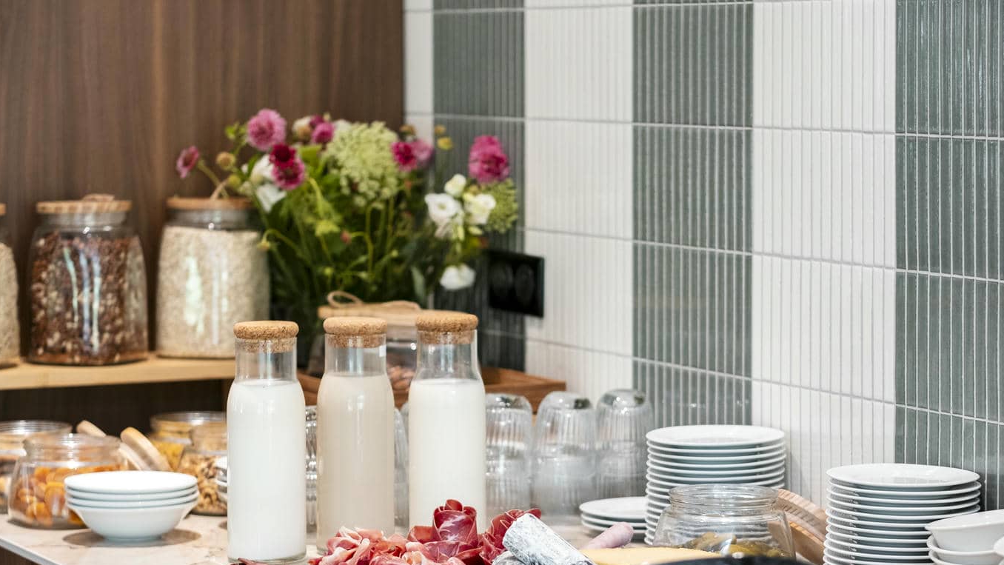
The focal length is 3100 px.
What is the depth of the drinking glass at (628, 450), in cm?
392.0
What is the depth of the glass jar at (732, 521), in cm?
321.1
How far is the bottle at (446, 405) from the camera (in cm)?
348.2
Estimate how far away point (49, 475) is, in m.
3.78
